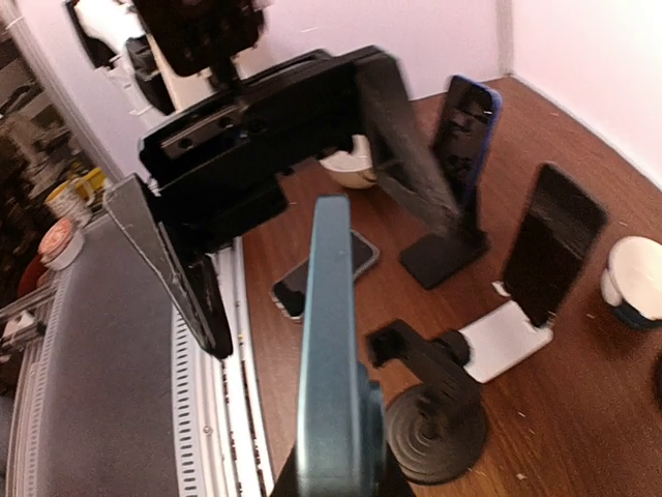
pixel (76,26) z distance from camera: 0.290 meters
pixel (359,211) camera depth: 0.551 meters
range to pixel (76,410): 0.423 meters
pixel (583,484) depth (from camera): 0.234 meters
pixel (203,405) distance from lens: 0.398 meters
pixel (203,405) / pixel (359,211) distance: 0.365 meters
